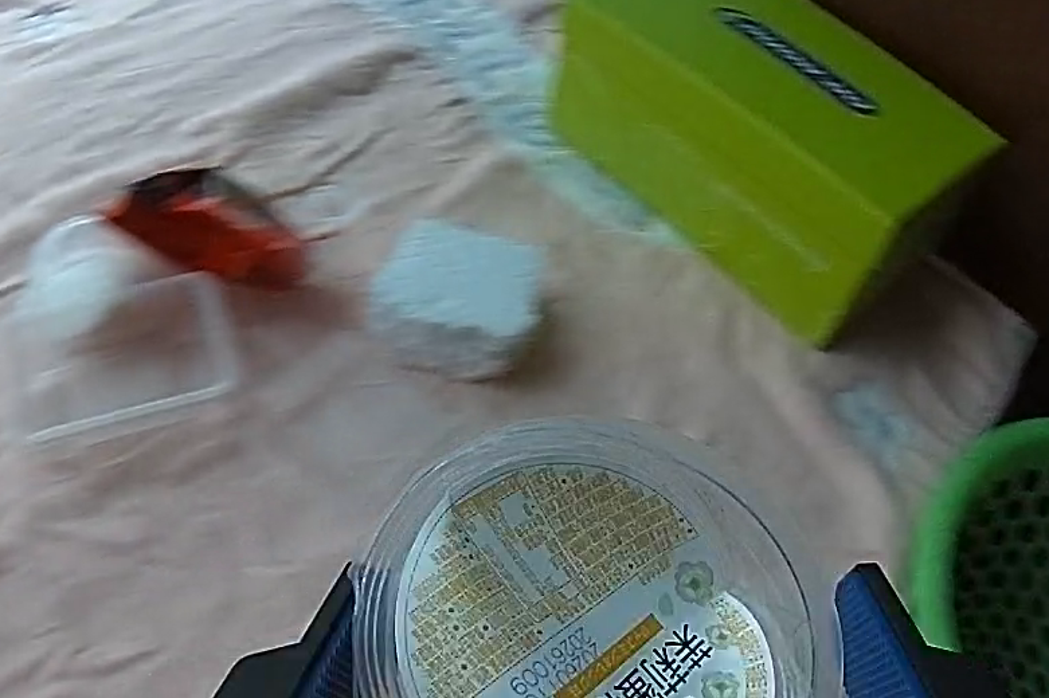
### Across, is the white foam block bigger than 16 cm?
a. Yes
b. No
b

### Which has the larger depth value, the pink cloth or the lime-green tissue box?
a. the pink cloth
b. the lime-green tissue box
b

### The basket or the red wrapper: which one is nearer the camera?
a. the basket
b. the red wrapper
b

### I'd like the distance from the camera to the white foam block.
a. 134.1 cm
b. 65.2 cm
c. 31.7 cm
c

